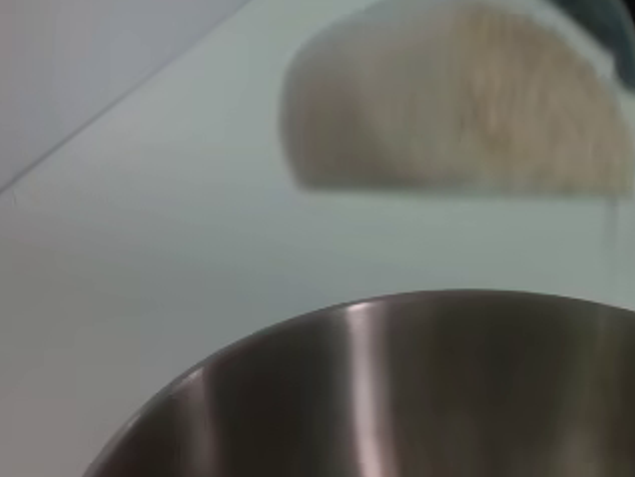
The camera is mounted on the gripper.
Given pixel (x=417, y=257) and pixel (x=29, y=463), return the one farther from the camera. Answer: pixel (x=417, y=257)
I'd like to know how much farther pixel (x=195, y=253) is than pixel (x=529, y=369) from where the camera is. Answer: roughly 16.8 cm
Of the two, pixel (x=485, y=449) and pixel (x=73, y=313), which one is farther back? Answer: pixel (x=73, y=313)
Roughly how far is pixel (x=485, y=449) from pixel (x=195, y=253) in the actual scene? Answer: roughly 20.6 cm
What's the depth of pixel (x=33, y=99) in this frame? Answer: roughly 61.6 cm
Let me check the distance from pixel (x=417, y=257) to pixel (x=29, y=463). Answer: roughly 19.8 cm
